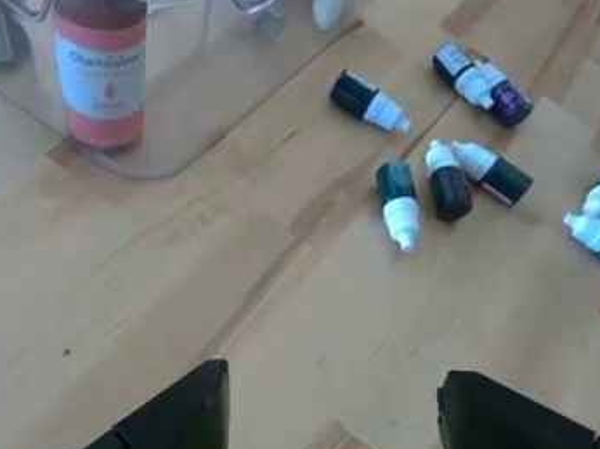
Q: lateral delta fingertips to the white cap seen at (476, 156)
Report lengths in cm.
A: right: 9
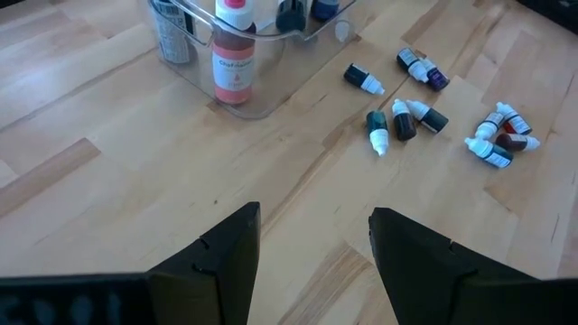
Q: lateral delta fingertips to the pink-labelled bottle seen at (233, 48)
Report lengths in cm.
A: left: 6
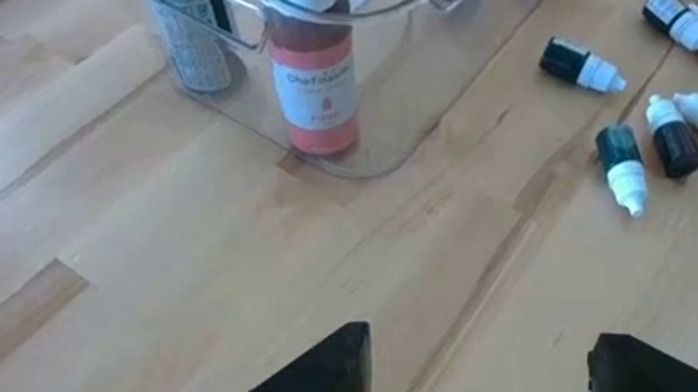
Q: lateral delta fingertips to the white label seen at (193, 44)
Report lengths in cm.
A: left: 12
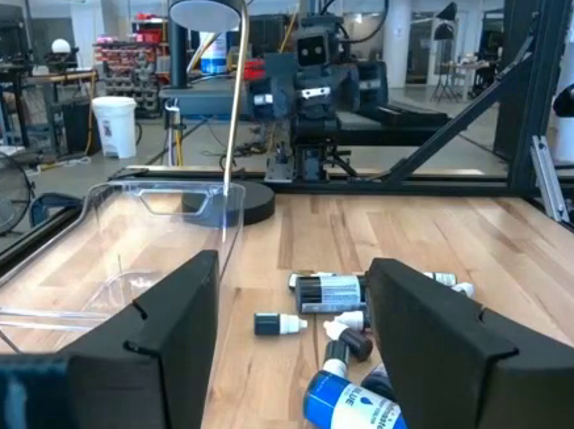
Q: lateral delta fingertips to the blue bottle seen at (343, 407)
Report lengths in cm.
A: right: 4
